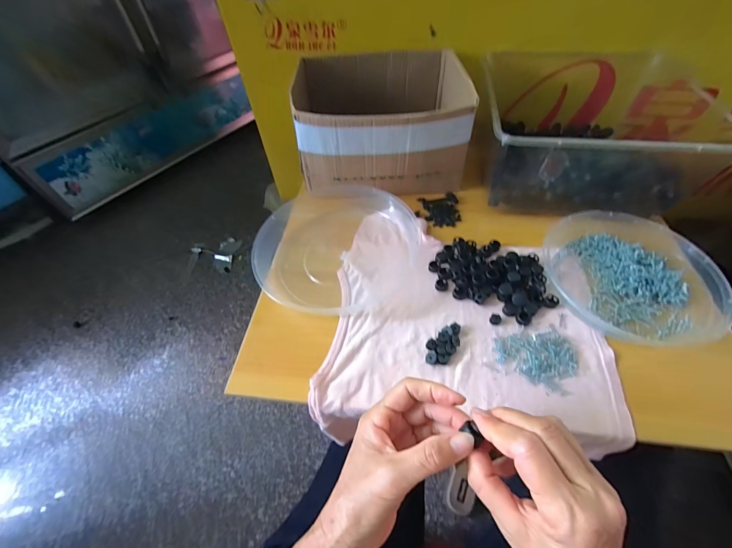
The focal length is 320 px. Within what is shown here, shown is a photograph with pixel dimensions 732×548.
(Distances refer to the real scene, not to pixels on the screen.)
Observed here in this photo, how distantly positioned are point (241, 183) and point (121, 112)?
0.474 meters

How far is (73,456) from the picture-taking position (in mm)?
805

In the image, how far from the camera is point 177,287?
1.111 m

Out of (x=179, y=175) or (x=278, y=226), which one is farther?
(x=179, y=175)

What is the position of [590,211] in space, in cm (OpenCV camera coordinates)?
(32.4, -9.1, 46.0)

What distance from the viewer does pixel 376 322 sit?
0.410m

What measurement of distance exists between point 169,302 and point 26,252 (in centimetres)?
68.9

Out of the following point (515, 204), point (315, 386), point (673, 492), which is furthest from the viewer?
point (673, 492)

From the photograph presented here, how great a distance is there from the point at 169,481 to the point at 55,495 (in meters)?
0.254

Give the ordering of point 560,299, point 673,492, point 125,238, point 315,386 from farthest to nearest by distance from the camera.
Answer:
1. point 125,238
2. point 673,492
3. point 560,299
4. point 315,386

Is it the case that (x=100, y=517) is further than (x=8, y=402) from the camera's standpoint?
No

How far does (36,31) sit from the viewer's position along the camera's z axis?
123.9 centimetres

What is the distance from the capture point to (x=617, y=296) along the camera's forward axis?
413mm

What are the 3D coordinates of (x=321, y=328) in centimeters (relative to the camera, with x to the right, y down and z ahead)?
(-6.6, 8.2, 47.6)

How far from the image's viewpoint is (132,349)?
979mm

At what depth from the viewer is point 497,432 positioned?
21.7cm

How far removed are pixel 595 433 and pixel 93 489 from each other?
104.4cm

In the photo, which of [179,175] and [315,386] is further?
[179,175]

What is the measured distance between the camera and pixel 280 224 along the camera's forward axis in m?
0.508

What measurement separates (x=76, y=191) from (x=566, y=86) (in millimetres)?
1558

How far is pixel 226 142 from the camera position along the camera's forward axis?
1.420 meters

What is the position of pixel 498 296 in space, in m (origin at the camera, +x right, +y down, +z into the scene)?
(0.174, 0.030, 0.420)

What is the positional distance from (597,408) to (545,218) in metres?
0.289
